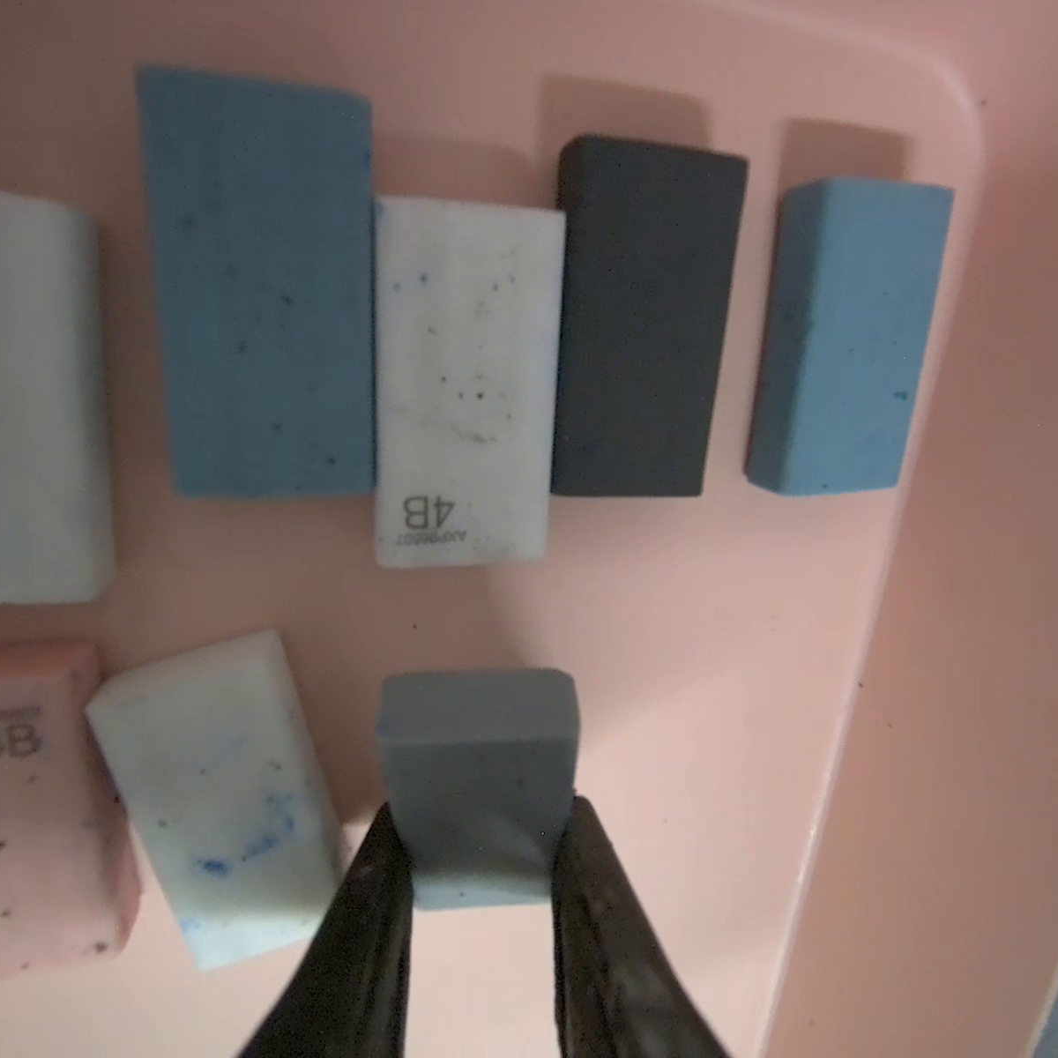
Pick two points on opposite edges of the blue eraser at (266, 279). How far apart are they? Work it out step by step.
Real size ≈ 2.3 cm
Edge pixels: (155, 283), (371, 277)
Apparent size = √((371 - 155)² + (283 - 277)²) = 216 px
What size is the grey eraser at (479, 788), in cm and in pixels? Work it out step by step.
Real size ≈ 3.5 cm
Edge pixels: (476, 671), (483, 906)
Apparent size = √((483 - 476)² + (906 - 671)²) = 235 px
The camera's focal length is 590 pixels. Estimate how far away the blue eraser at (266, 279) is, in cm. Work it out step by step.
Distance from the camera = focal length · real size / apparent size = 590 · 2.3 / 216 = 6.3 cm
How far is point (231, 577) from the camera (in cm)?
8.1
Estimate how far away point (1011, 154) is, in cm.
9.0
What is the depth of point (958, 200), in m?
0.09
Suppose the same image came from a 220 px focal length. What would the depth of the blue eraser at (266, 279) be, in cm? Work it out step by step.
Distance from the camera = focal length · real size / apparent size = 220 · 2.3 / 216 = 2.3 cm
